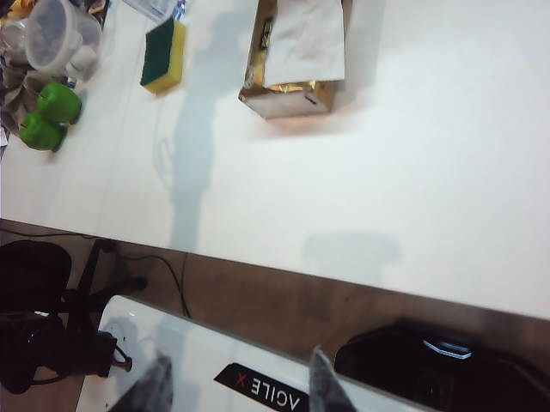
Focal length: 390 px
the tissue pack horizontal offset from tool tip = Right: 2.7 cm
end effector to the tissue pack axial = 34.3 cm
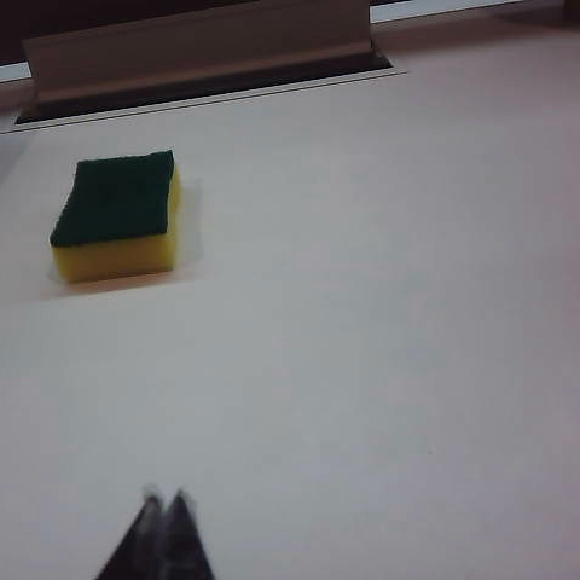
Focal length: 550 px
the sponge horizontal offset from tool tip = Left: 5.8 cm
end effector to the sponge axial = 23.1 cm
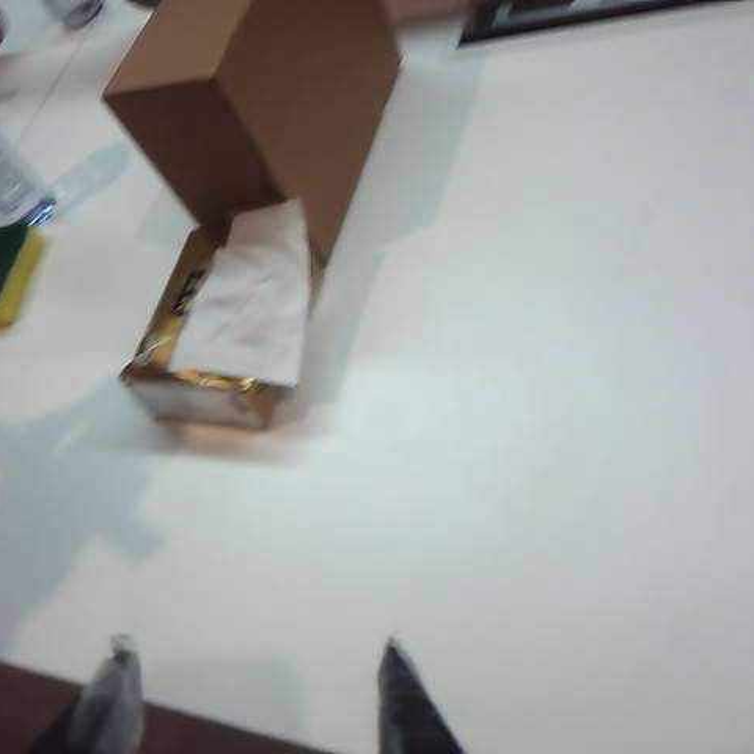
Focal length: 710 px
the brown cardboard box seen at (253, 101) horizontal offset from tool tip = Left: 4.9 cm
end effector to the brown cardboard box seen at (253, 101) axial = 41.3 cm
